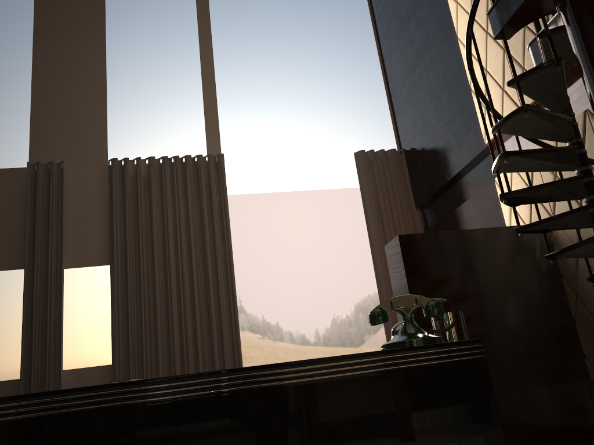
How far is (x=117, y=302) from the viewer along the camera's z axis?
17.9ft

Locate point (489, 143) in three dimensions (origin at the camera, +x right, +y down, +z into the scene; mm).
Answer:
(1137, -465, 3040)

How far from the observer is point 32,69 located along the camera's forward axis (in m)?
6.24

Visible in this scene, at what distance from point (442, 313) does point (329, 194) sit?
19.0 feet

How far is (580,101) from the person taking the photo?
367cm

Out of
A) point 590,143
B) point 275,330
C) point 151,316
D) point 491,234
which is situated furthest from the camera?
point 275,330

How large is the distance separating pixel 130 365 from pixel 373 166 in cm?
365

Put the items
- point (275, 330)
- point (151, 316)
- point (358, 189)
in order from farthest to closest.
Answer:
point (358, 189)
point (275, 330)
point (151, 316)

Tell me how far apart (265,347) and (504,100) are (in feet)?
12.6

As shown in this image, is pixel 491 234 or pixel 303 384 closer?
pixel 303 384

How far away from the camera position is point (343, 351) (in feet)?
21.0

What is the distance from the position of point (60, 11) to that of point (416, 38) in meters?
4.48

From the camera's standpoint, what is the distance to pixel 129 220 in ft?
18.8

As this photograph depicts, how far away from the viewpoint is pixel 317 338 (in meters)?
6.39

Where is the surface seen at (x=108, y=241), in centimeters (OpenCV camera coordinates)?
(-210, 21, 573)

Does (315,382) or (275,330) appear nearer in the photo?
(315,382)

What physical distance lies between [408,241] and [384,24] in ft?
14.1

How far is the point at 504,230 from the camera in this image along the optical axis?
3887 mm

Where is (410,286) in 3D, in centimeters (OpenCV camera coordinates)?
(80, 45, 362)

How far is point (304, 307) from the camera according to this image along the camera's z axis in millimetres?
6489

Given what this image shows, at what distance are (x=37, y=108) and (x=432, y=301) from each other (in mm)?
6100

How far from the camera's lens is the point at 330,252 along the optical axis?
6.78 metres

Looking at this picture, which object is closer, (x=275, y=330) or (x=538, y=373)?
(x=538, y=373)
